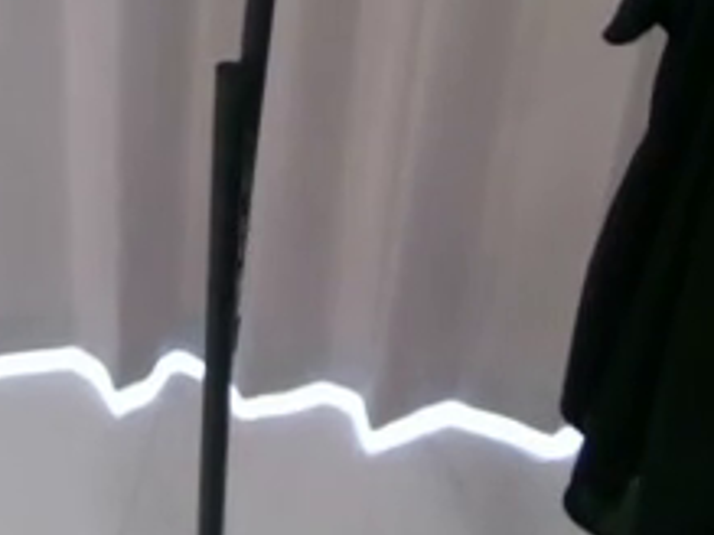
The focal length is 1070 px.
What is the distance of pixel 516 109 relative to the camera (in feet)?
4.777

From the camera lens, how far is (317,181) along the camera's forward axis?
5.001 feet

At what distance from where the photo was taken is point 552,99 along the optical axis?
1.443 m

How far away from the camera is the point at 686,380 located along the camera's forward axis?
0.824 meters

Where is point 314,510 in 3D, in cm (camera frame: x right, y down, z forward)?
(-5.8, 32.1, 141.3)

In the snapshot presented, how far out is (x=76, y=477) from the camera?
1396 millimetres

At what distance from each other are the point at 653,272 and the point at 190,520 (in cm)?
76.7

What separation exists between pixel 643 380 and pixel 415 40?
67.0 centimetres

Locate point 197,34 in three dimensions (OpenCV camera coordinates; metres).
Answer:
(-0.217, -0.315, 1.408)

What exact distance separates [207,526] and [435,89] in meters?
0.712

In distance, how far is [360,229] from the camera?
5.141 feet

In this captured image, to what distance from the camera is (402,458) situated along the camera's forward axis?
1520mm

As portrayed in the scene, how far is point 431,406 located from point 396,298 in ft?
0.590

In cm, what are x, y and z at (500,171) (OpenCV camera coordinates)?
(20.1, -13.7, 151.5)

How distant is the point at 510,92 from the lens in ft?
4.734

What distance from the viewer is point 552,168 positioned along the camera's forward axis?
1504 millimetres

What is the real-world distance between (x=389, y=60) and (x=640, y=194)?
0.649 meters

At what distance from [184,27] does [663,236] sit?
2.631 ft
